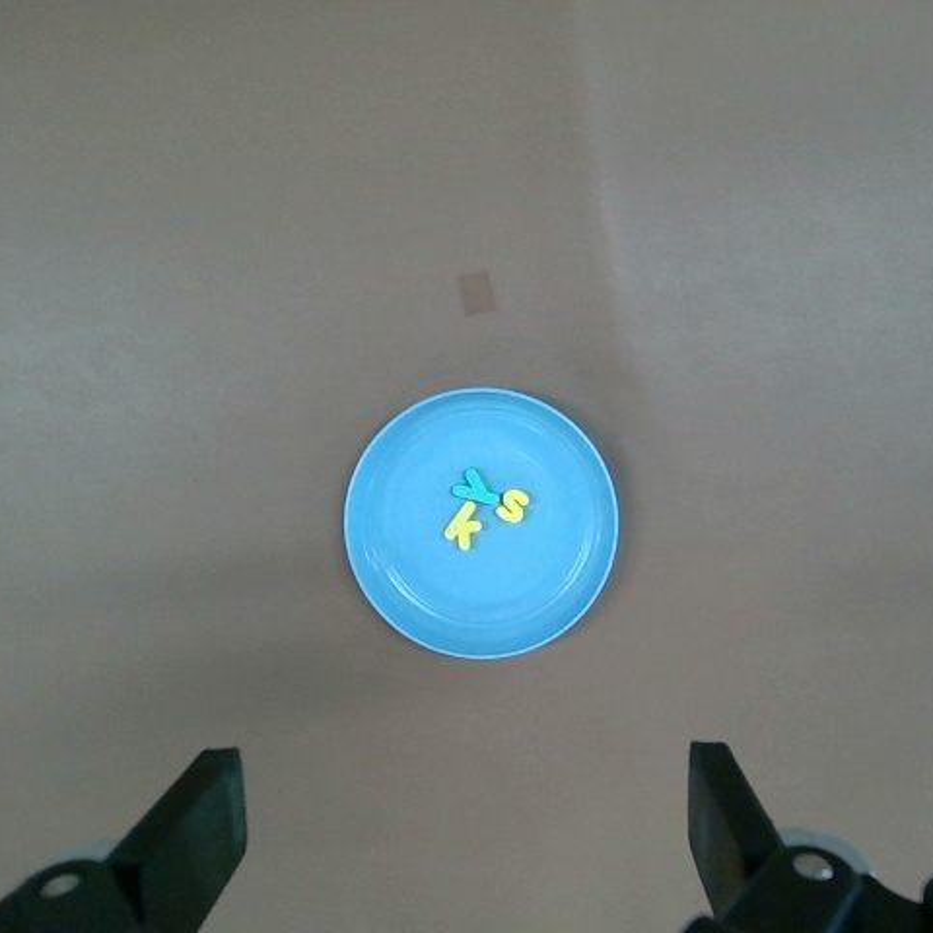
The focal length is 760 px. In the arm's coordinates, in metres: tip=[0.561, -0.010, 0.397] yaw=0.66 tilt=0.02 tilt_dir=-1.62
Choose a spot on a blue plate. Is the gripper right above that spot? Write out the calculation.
Blue plate: at (481, 521)
Going straight down, the gripper lands at: (511, 504)
Error right in the image ≈ -0.022 m
Error up in the image ≈ -0.013 m
Image right, in the arm's axes = (cos(yaw), sin(yaw)) = (cos(0.66), sin(0.66)) = (0.790, 0.613)
Image up, in the arm's axes = (-sin(yaw), cos(yaw)) = (-0.613, 0.790)
Move = error right · image right + error up · image up = -0.022 · (0.790, 0.613) + (-0.013) · (-0.613, 0.790) = (-0.009, -0.024) m
Goal = tip + move = (0.561, -0.010) + (-0.009, -0.024) = (0.552, -0.034) m
Length of the move = √((-0.009)² + (-0.024)²) = 0.026 m
Lined up (within 0.02 m)? 0.026 ≥ 0.02, so no
